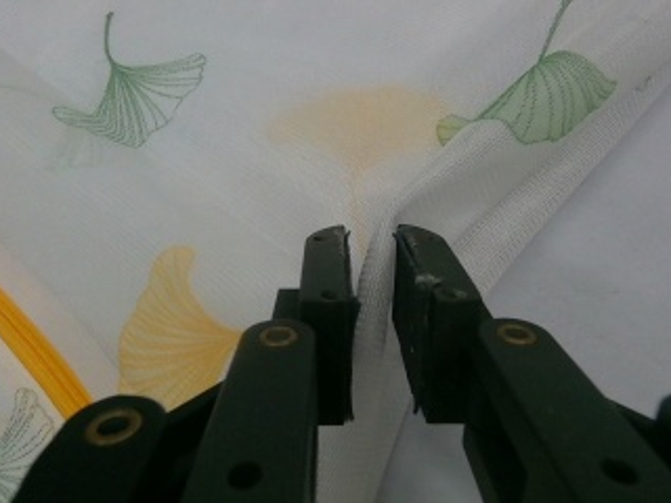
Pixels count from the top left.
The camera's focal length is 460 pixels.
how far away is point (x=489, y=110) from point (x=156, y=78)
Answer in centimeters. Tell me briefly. Estimated: 11.5 cm.
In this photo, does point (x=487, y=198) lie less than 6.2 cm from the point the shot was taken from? No.
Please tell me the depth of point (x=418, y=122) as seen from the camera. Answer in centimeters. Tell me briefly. 11.7 cm.
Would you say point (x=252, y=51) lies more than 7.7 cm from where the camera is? Yes.
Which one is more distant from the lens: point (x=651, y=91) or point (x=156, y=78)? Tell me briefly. Point (x=156, y=78), by depth.
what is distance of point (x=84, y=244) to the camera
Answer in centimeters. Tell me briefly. About 14.8 cm.
